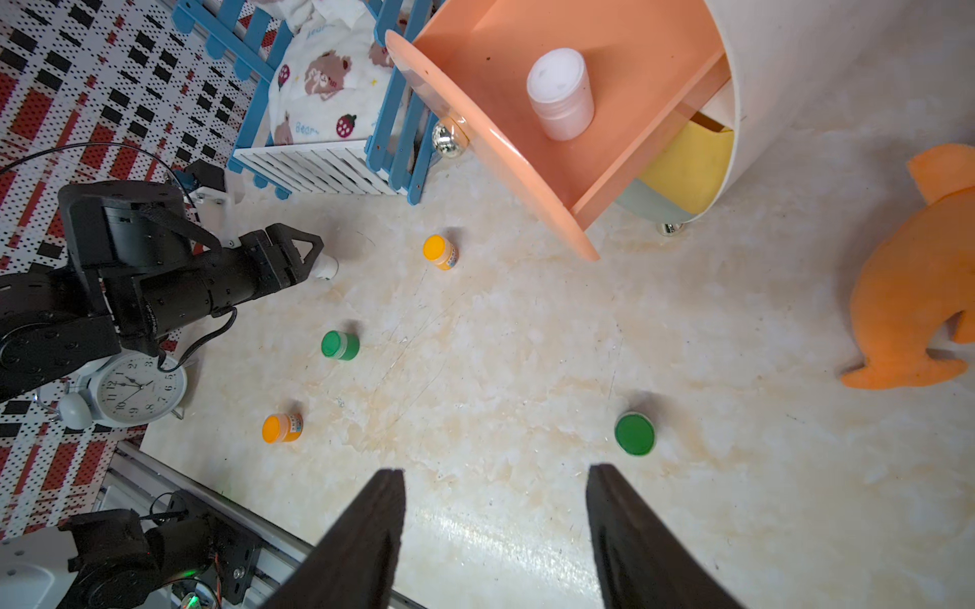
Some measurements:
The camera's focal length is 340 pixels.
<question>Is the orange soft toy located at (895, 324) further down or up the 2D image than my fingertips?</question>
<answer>up</answer>
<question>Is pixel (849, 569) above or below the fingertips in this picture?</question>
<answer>below</answer>
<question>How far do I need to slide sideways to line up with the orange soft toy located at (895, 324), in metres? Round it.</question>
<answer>right 0.28 metres</answer>
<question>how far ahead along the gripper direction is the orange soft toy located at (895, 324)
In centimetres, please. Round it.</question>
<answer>about 15 centimetres</answer>
